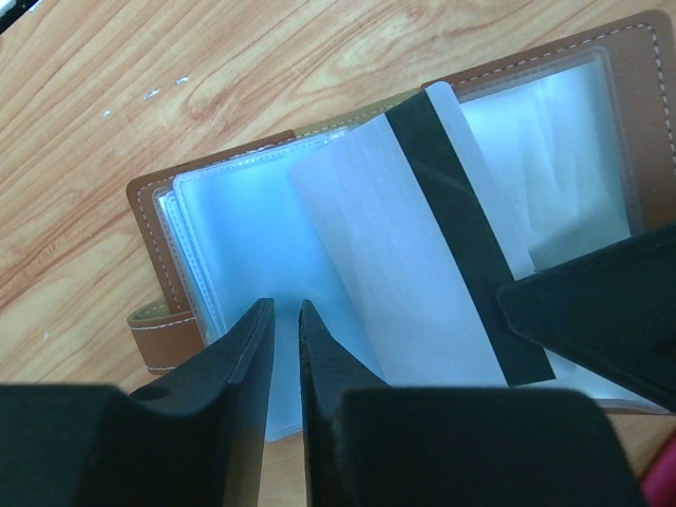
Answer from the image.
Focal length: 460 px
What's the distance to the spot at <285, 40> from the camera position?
14.2 centimetres
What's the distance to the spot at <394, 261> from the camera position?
14.4 centimetres
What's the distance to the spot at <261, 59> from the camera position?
14.2 centimetres
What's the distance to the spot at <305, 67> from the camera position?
14.4 centimetres
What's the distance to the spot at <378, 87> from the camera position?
14.6 centimetres
